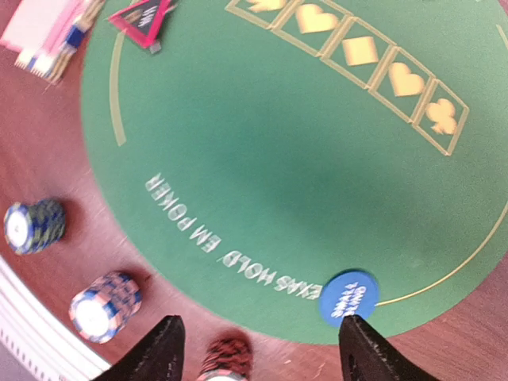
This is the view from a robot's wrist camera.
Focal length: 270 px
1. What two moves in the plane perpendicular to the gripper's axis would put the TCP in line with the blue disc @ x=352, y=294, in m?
Right by 0.071m and down by 0.064m
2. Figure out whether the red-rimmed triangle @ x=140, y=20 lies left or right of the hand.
Left
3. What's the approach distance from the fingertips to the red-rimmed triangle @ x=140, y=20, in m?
Approx. 0.160m
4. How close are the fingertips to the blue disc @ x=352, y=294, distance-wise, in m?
Approx. 0.123m
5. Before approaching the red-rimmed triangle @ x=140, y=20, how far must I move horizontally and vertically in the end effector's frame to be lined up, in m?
Left by 0.101m and up by 0.144m
